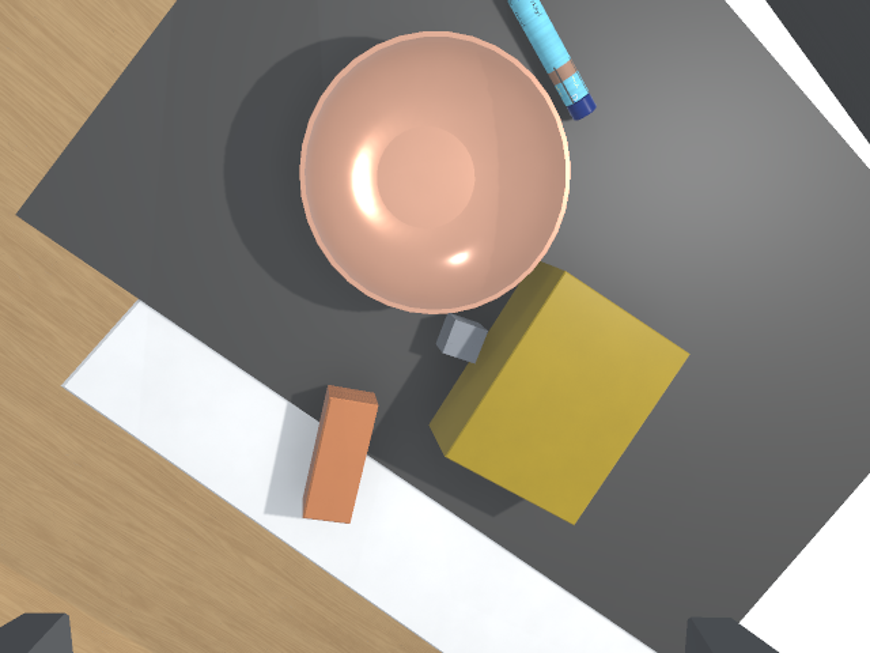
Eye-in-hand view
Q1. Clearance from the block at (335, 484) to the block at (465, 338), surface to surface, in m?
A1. 0.058

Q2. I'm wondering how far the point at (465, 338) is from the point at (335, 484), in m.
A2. 0.138

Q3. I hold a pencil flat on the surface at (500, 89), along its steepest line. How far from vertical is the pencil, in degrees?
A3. 36

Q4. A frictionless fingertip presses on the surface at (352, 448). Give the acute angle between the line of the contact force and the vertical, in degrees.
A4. 0

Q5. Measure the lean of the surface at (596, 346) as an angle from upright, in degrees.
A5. 90

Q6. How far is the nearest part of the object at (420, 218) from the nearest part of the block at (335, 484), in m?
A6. 0.076

